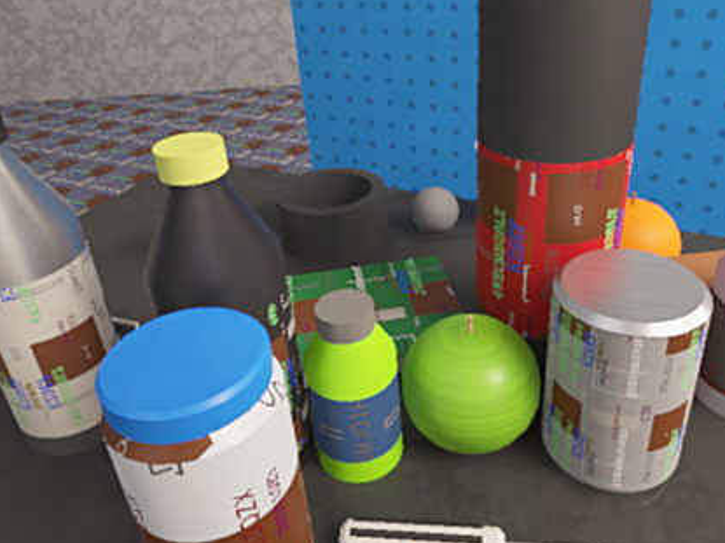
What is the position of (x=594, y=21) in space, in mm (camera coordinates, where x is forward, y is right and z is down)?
(283, 108, -116)

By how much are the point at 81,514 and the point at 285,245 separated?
0.911 ft

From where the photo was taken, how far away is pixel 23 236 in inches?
12.97

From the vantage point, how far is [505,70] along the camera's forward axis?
0.312 m

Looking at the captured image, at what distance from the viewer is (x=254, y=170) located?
0.750 meters

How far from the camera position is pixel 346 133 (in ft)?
3.333

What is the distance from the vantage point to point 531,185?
33.3cm

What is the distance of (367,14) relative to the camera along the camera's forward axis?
0.894m

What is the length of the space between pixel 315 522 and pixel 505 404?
0.116 m

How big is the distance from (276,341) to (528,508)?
0.156 m

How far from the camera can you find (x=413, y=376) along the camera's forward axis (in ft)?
1.137

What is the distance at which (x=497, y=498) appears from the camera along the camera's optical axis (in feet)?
1.117

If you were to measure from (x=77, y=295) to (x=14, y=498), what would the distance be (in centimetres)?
11.9

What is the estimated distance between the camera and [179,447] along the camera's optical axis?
0.228 m

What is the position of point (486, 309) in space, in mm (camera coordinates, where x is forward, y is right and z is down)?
(403, 79, 24)

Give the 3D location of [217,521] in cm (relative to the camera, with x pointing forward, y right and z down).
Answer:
(24.5, -5.3, 9.2)

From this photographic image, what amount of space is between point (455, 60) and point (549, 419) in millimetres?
643
